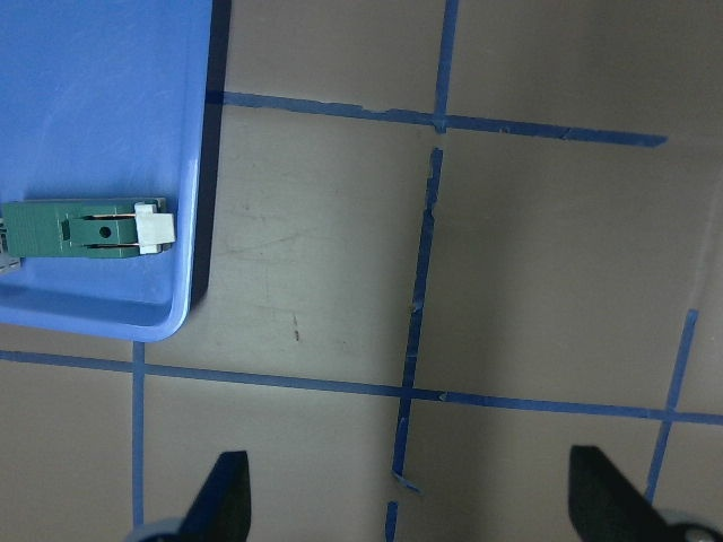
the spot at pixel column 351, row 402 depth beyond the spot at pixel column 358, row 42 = 3 inches
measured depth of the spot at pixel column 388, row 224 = 17 inches
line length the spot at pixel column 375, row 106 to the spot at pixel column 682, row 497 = 18 inches
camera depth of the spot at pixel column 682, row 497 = 20 inches
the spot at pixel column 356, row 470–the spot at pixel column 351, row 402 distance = 3 inches
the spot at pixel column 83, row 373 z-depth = 18 inches
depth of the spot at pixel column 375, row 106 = 16 inches
